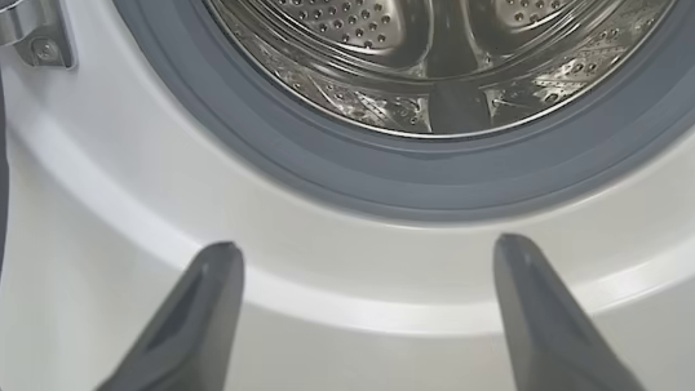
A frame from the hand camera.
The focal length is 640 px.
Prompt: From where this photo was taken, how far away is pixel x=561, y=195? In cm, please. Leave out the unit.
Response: 35.8

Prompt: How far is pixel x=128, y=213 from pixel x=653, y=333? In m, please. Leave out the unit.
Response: 0.327

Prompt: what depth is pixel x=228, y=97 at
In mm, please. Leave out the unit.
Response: 338

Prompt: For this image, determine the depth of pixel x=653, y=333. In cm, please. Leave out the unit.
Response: 39.8

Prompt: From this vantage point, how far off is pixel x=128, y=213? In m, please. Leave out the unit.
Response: 0.372

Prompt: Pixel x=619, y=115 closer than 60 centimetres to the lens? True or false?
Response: true

